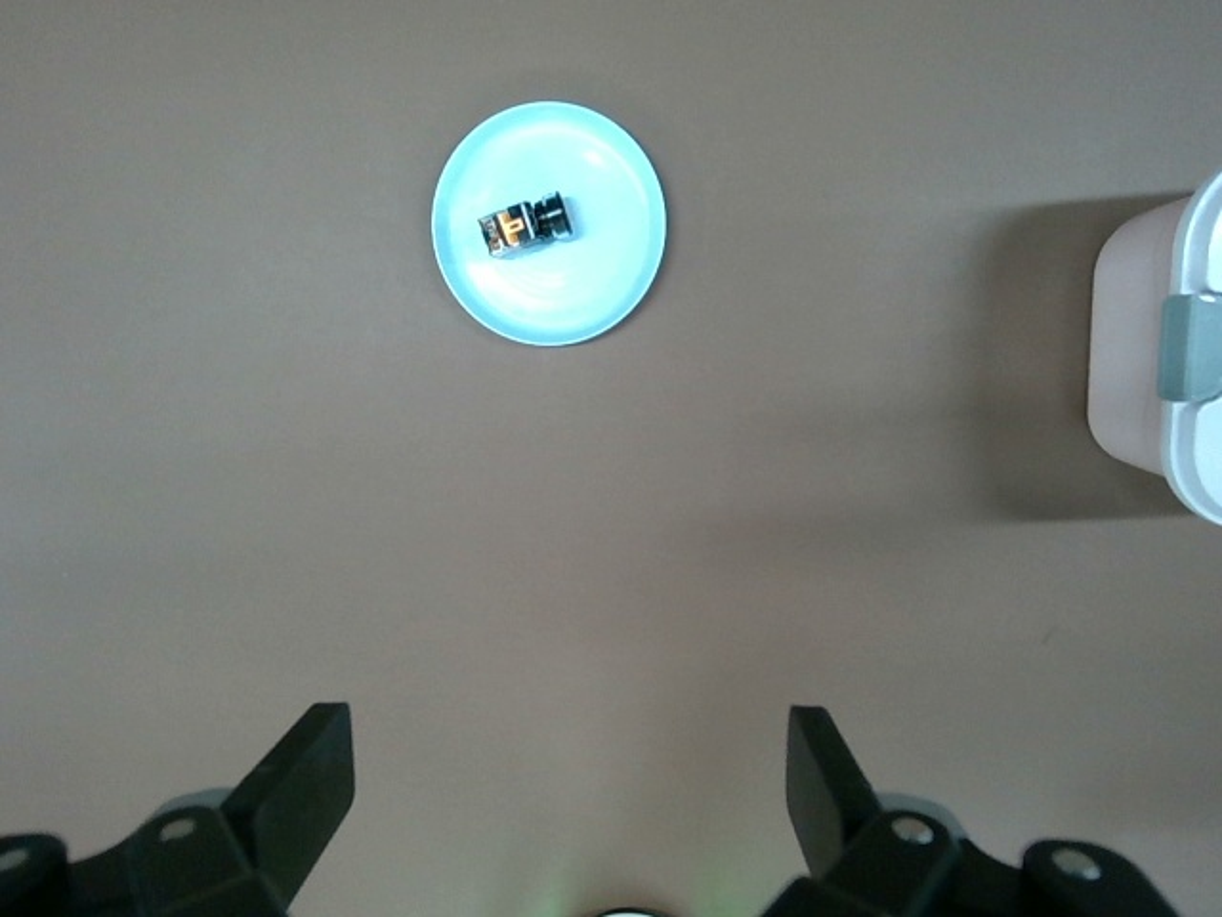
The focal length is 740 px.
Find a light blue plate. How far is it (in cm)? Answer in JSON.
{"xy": [566, 291], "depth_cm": 60.3}
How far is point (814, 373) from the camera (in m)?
0.609
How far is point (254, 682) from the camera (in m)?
0.681
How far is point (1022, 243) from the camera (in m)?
0.584
